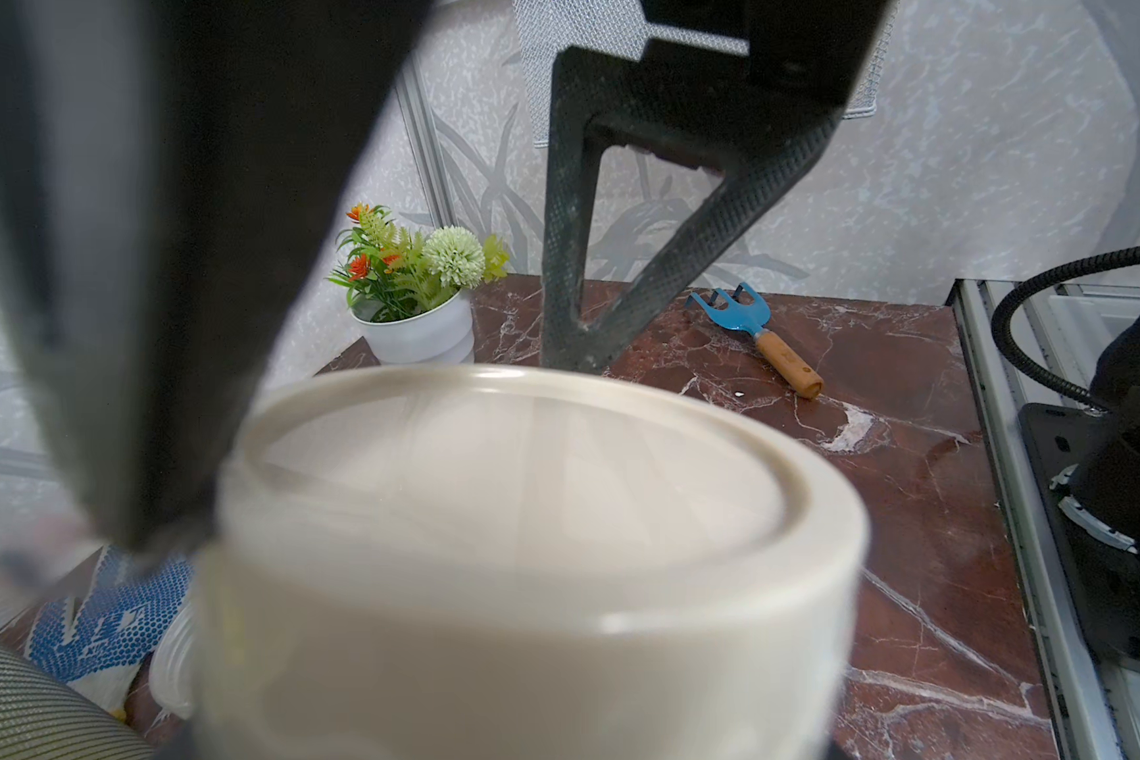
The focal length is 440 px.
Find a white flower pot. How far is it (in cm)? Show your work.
Pixel: (432, 337)
Edge pixels: (362, 334), (472, 325)
Apparent size = √((472 - 362)² + (334 - 325)²) = 110 px
Physical size ≈ 11.5 cm
Depth = focal length × physical size / apparent size = 440 × 11.5 / 110 = 46.0 cm
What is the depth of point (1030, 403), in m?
0.370
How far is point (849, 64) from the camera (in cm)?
7.6
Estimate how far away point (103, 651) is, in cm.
34.9
